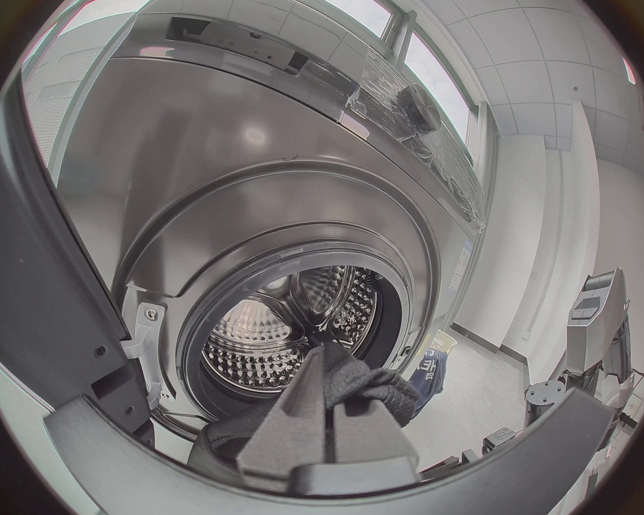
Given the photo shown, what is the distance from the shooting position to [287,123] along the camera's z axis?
0.378 feet

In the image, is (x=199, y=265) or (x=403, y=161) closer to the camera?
(x=199, y=265)

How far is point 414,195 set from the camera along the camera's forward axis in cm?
19.2

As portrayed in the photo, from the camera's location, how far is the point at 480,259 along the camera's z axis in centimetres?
167.8

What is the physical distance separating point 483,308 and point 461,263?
2.096 metres

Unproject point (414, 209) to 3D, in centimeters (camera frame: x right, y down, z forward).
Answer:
(11.4, -5.9, 20.1)

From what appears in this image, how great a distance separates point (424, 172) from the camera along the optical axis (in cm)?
18.5

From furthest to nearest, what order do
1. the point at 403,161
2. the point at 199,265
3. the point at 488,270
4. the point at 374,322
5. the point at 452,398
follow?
the point at 488,270 → the point at 452,398 → the point at 374,322 → the point at 403,161 → the point at 199,265

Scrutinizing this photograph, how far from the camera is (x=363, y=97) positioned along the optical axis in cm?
12.3

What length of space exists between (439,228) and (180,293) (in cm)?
32.3

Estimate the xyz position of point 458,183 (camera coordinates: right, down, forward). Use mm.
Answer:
(205, -111, 214)

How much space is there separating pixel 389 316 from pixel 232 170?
0.293m

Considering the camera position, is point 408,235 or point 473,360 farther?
point 473,360

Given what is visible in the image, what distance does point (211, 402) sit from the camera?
0.160 metres

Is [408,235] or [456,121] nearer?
[408,235]

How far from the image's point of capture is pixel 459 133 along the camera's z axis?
54.01 inches

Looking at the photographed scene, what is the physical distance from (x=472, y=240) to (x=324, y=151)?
14.39 inches

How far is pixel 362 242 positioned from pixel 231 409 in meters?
0.302

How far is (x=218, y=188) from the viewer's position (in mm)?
113

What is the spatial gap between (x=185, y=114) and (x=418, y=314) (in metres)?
0.395

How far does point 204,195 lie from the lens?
0.111 meters

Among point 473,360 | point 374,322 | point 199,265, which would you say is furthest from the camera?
point 473,360

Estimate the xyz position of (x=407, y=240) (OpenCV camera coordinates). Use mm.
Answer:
(109, -22, 215)
